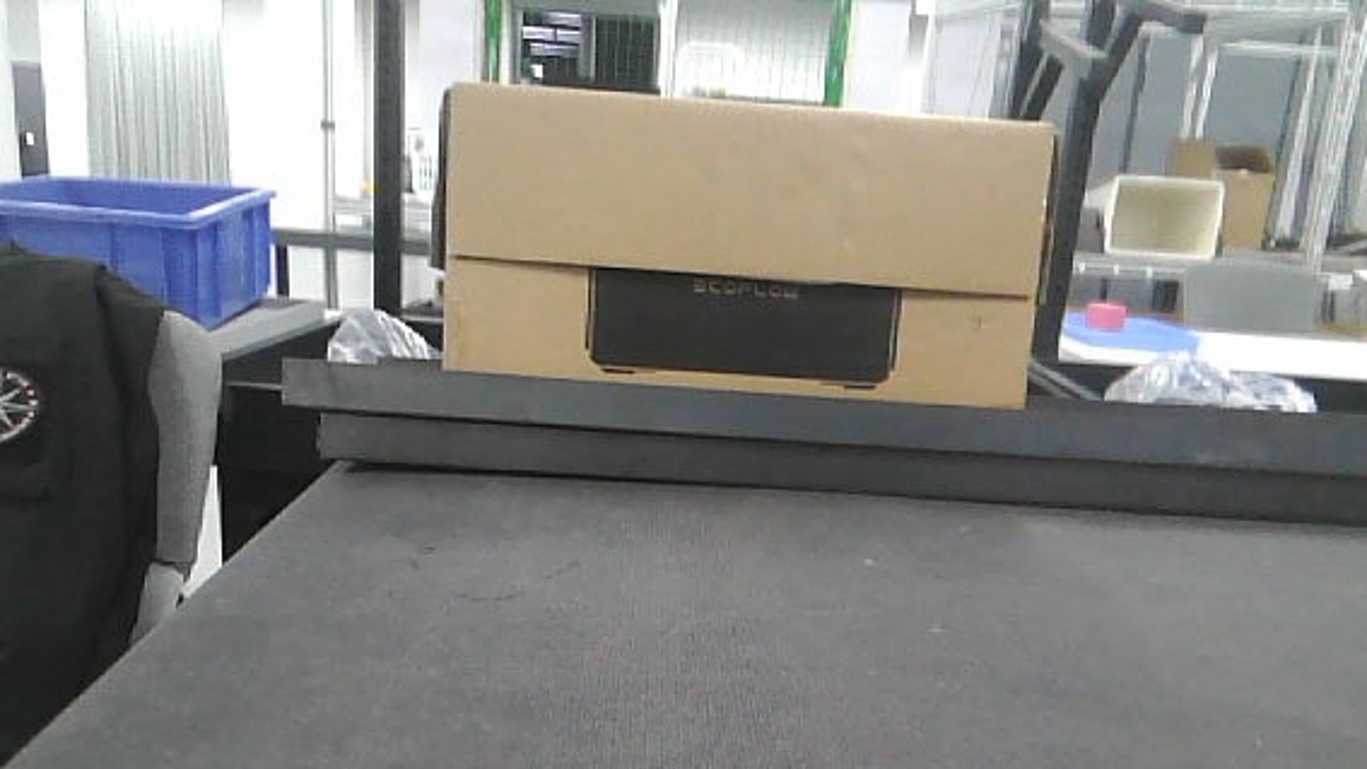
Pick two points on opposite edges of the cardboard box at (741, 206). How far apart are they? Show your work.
True span: about 21.7 cm
Edges: (728, 389), (749, 103)
Span in the image = sqrt((749 - 728)^2 + (389 - 103)^2) = 287 px
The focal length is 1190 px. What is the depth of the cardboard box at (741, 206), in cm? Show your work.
Depth = focal length * true span / span in the image = 1190 * 21.7 / 287 = 90.0 cm
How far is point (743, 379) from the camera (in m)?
0.942
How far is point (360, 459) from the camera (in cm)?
92.8
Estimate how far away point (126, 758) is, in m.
0.492
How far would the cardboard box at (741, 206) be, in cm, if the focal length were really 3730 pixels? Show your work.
Depth = focal length * true span / span in the image = 3730 * 21.7 / 287 = 282.0 cm
